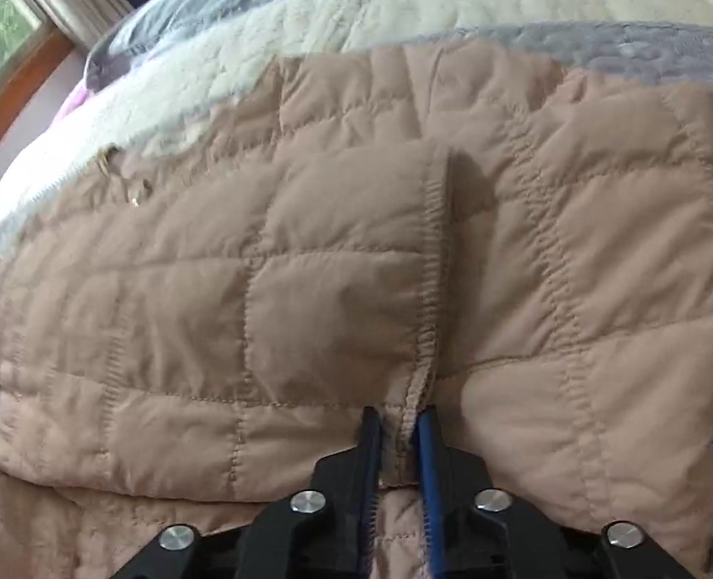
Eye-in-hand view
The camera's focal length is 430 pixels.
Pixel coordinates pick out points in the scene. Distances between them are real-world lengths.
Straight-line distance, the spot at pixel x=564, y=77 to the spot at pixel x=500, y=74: 3.0 cm.
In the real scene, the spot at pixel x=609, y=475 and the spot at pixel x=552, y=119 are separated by 11.5 cm, point to point.
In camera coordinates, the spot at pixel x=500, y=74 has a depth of 17.4 cm.
